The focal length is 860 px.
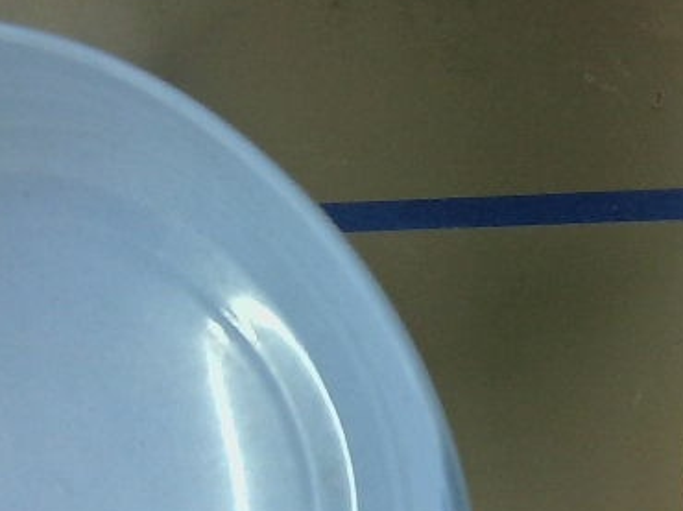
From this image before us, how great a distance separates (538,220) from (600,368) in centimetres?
5.4

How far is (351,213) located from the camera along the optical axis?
27.7cm

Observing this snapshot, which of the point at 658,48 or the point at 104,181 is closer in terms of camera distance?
the point at 104,181

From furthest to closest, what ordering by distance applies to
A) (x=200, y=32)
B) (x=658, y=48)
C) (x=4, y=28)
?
1. (x=200, y=32)
2. (x=658, y=48)
3. (x=4, y=28)

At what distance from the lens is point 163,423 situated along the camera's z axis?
182 millimetres

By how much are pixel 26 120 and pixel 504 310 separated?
6.29 inches

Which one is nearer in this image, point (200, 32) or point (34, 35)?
point (34, 35)

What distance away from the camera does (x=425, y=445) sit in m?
0.165

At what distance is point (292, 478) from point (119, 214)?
65mm

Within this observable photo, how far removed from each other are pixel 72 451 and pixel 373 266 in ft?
0.398

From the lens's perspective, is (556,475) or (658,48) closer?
(658,48)

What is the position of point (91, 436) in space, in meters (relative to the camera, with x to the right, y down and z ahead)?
(-0.053, 0.038, 0.185)

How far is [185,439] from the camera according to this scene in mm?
181

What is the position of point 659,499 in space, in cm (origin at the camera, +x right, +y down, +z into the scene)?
(10.8, 8.2, 28.2)

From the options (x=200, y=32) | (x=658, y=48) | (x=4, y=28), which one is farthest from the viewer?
(x=200, y=32)

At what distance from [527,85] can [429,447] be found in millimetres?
135

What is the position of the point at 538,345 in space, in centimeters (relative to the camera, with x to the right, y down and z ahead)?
(6.4, 3.0, 27.7)

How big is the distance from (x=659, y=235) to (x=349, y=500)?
14.1cm

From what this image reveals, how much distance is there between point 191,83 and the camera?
27.6 cm

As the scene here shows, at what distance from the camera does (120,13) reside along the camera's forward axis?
0.274m

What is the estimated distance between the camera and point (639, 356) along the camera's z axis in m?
0.272

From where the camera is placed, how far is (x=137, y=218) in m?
0.177

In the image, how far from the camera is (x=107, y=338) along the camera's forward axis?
0.183 m
